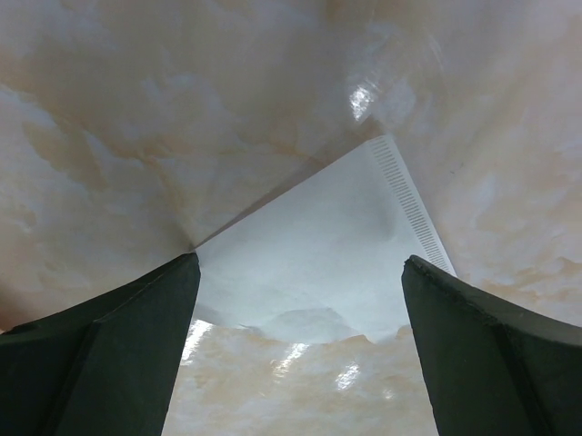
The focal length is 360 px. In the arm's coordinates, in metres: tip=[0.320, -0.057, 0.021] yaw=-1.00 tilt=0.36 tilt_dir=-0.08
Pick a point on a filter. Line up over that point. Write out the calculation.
Filter: at (306, 272)
Spot straight below the gripper: (294, 254)
Gap right in the image ≈ 0.005 m
Gap up in the image ≈ -0.011 m
Image right, in the arm's axes = (cos(yaw), sin(yaw)) = (cos(-1.00), sin(-1.00)) = (0.540, -0.841)
Image up, in the arm's axes = (-sin(yaw), cos(yaw)) = (0.841, 0.540)
Move = gap right × image right + gap up × image up = 0.005 × (0.540, -0.841) + (-0.011) × (0.841, 0.540) = (-0.007, -0.010) m
New position = tip + move = (0.320, -0.057) + (-0.007, -0.010) = (0.313, -0.067) m
Distance to move = √((-0.007)² + (-0.010)²) = 0.012 m
Already lined up (within 0.02 m)? 0.012 < 0.02, so yes
